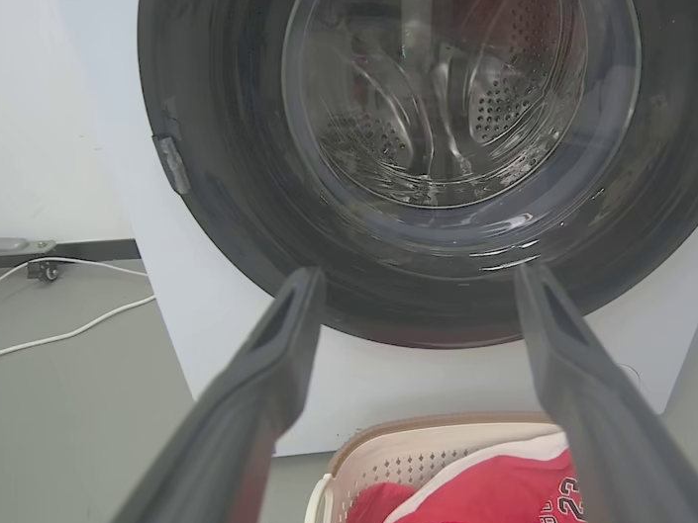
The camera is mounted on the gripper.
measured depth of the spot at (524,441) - 0.51 meters
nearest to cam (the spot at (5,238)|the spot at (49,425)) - the spot at (49,425)
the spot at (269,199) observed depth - 0.43 meters
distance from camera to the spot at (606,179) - 0.42 meters
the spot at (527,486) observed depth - 0.47 meters
